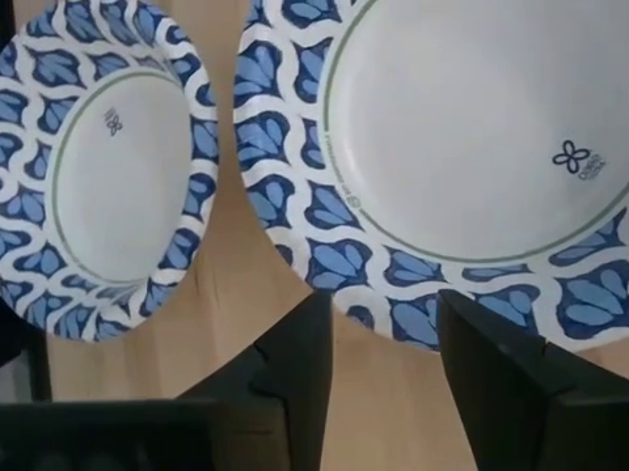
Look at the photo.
Which way should the end effector shift to line up with the top bowl near (92, 149), left or right?
left
What's the remaining forward stroke to the top bowl near (92, 149) in cm? No need to be exact.
18
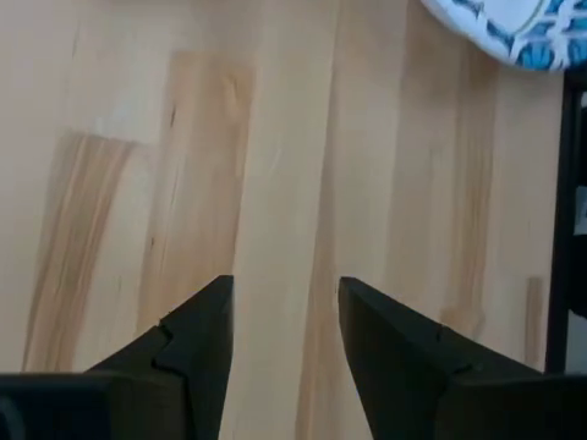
Which way should the end effector shift to line up with the top bowl near (537, 43), left or right?
right
What's the remaining forward stroke to the top bowl near (537, 43) in cm? No need to be exact.
14
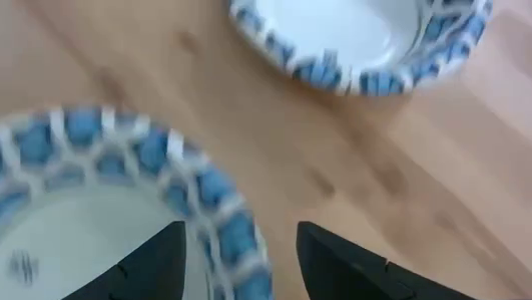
Which way should the end effector shift to line up with the top bowl near (371, 48), left or right?
right
What's the remaining forward stroke to the top bowl near (371, 48) in cm? No need to be exact.
17
